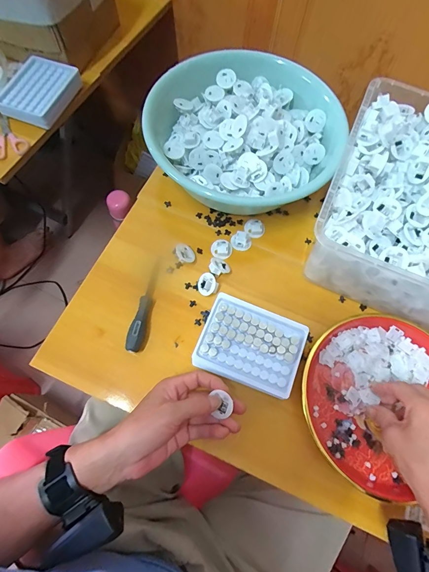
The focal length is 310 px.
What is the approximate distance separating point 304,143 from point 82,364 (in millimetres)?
450

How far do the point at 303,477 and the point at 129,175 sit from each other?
2.854ft

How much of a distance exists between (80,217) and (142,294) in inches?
24.42

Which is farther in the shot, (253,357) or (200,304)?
(200,304)

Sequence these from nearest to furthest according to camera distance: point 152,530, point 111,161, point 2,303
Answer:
1. point 152,530
2. point 2,303
3. point 111,161

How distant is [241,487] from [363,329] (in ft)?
1.00

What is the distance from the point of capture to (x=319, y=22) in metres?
0.58

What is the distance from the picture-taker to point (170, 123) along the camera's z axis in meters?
0.48

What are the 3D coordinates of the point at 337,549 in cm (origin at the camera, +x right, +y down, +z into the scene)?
(16.9, 36.4, 42.4)

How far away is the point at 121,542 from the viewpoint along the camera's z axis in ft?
1.17

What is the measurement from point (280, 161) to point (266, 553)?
1.791ft

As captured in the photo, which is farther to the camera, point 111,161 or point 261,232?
point 111,161

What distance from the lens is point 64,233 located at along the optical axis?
0.91 metres

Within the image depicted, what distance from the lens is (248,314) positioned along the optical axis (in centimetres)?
40.9

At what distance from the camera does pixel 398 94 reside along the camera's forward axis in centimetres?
42.0

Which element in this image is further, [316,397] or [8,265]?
[8,265]

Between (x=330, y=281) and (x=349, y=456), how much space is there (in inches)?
8.91

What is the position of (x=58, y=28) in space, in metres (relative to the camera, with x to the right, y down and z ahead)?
(-0.236, -0.390, 0.466)

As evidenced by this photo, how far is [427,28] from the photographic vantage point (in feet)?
1.73

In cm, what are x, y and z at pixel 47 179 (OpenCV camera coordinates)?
(-44.4, -28.3, 81.5)

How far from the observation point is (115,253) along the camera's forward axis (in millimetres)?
452

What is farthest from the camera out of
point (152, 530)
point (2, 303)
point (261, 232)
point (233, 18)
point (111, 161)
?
point (111, 161)

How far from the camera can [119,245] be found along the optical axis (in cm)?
45.5
